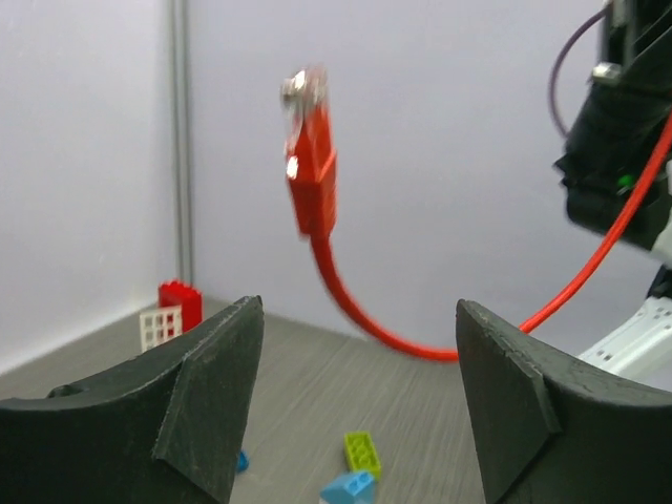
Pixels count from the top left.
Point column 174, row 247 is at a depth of 102 cm.
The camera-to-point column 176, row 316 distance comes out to 66 cm.
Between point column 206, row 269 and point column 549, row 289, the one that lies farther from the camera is point column 206, row 269.
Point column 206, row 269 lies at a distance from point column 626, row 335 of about 82 cm.
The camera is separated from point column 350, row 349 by 83 cm.
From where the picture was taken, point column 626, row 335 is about 50 cm away.
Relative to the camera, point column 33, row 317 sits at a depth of 76 cm.
